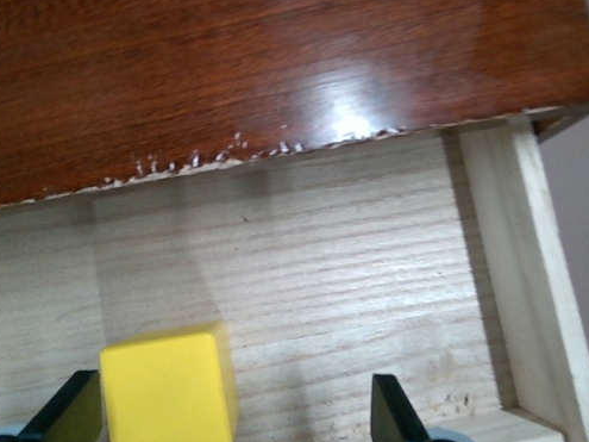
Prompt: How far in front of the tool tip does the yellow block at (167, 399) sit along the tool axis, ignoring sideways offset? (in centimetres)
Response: About 2 centimetres.

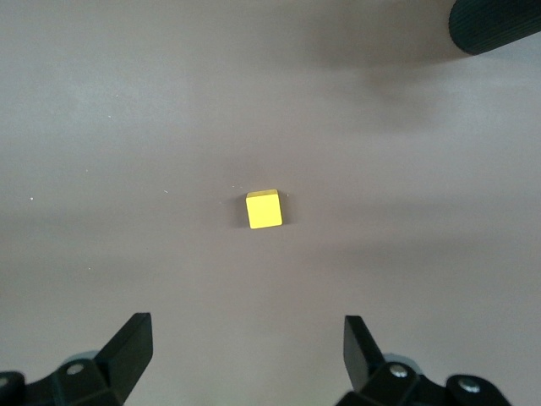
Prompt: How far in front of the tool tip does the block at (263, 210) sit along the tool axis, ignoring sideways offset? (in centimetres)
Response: About 34 centimetres.

